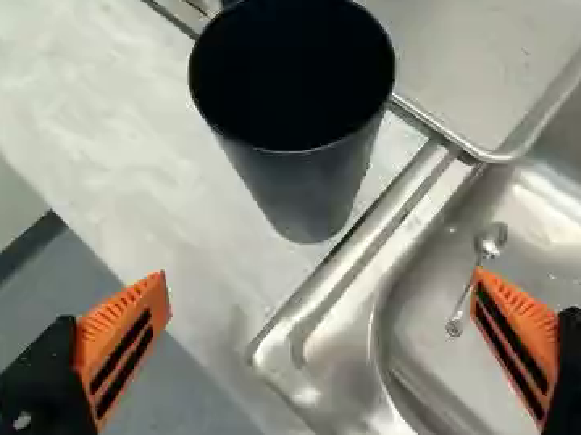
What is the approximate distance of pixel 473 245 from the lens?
1.626 feet

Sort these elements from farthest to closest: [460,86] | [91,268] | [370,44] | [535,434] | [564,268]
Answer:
[91,268], [564,268], [535,434], [460,86], [370,44]

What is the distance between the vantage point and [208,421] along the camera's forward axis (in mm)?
1039

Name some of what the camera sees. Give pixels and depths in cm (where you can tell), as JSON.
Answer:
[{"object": "black cup", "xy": [299, 176], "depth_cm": 16.8}, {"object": "shallow metal tray", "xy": [504, 15], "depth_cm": 35.7}, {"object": "small spoon", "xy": [463, 298]}]

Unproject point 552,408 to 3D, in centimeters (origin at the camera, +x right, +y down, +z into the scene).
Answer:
(8.1, 5.9, 11.6)

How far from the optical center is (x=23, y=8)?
1.324ft

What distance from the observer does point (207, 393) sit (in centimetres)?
105.9

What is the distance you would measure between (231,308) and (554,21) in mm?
403

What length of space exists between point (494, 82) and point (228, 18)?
0.874 ft

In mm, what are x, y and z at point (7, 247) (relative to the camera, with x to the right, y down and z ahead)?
(-858, 88, 1235)

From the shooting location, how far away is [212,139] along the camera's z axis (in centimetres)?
34.1

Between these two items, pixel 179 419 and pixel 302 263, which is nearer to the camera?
pixel 302 263

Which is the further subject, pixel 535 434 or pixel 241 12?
pixel 535 434

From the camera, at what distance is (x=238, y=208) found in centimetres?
32.0

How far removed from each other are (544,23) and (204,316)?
1.356 ft

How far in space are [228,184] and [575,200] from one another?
17.78 inches

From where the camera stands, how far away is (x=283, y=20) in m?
0.18

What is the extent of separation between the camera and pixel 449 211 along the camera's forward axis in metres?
0.31
